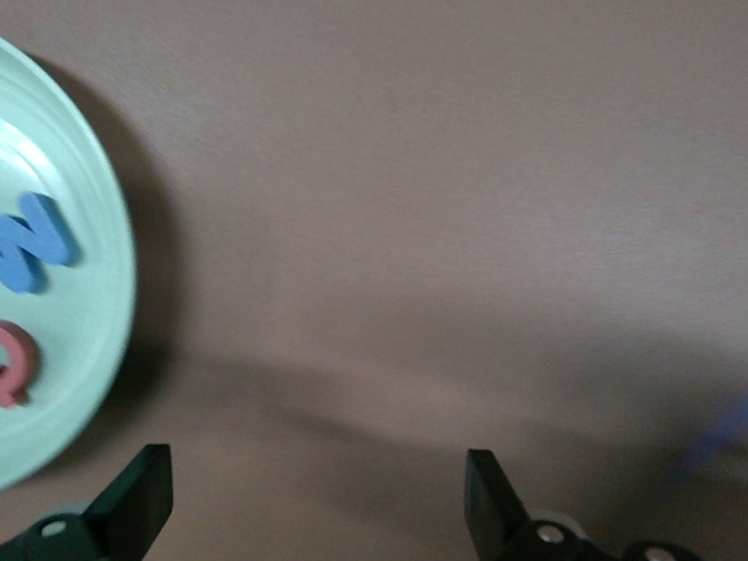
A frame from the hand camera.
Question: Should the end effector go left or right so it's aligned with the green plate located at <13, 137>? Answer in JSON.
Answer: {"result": "left"}

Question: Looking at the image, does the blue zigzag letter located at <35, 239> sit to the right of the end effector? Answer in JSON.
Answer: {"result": false}

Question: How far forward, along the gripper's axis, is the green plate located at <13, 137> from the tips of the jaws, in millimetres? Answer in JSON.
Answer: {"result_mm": 54}

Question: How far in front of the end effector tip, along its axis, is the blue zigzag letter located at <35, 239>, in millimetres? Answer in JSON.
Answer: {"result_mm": 47}

